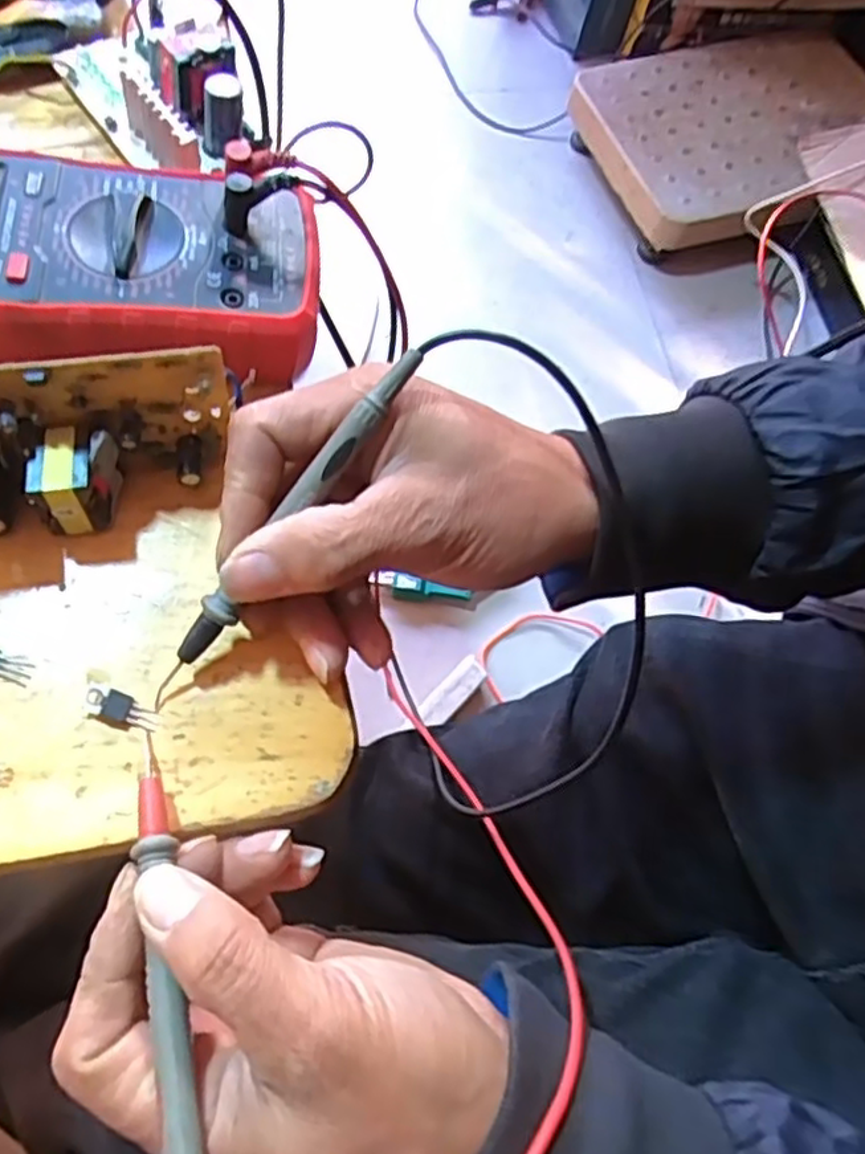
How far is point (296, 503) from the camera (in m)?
0.262
